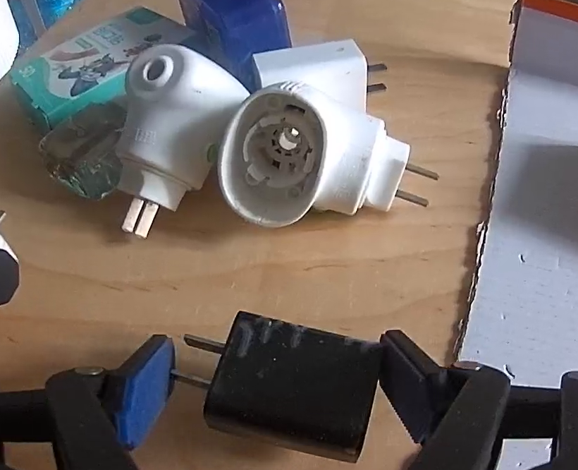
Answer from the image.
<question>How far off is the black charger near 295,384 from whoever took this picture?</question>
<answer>0.12 m</answer>
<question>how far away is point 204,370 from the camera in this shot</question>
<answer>0.18 m</answer>
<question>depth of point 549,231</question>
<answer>0.21 m</answer>
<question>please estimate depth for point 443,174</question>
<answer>0.24 m</answer>
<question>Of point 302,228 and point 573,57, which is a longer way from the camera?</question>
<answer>point 573,57</answer>
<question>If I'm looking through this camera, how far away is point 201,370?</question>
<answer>0.18 m</answer>
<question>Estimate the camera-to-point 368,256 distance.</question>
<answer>0.21 m</answer>
